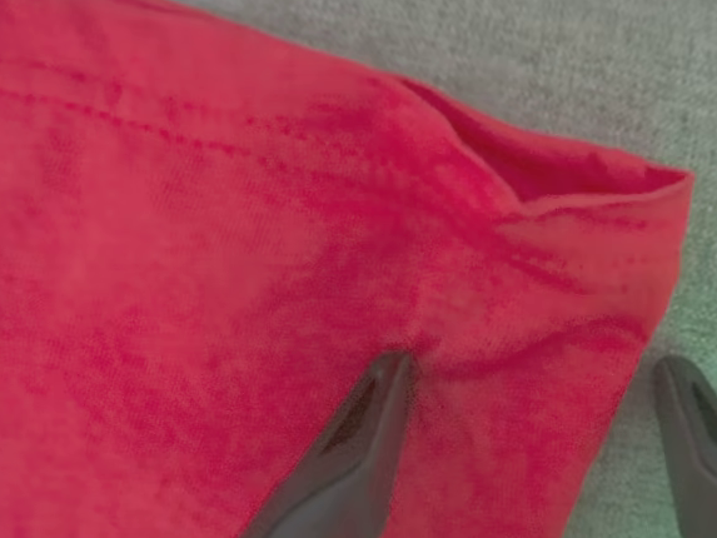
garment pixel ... 36,250
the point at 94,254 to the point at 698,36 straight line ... 116 millimetres
